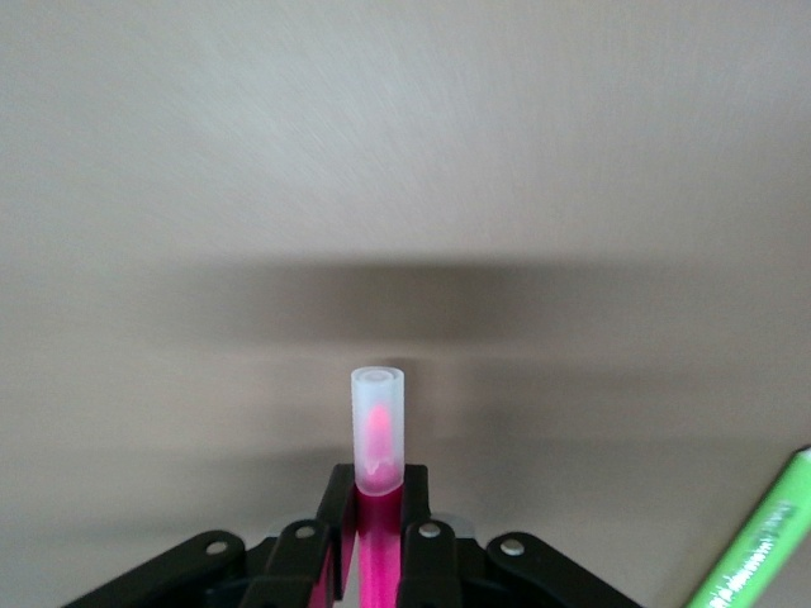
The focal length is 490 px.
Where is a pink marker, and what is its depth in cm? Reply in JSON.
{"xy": [378, 424], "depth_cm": 14.1}
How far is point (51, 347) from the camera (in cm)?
16.2
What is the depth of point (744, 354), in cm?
17.7
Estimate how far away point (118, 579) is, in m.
0.10
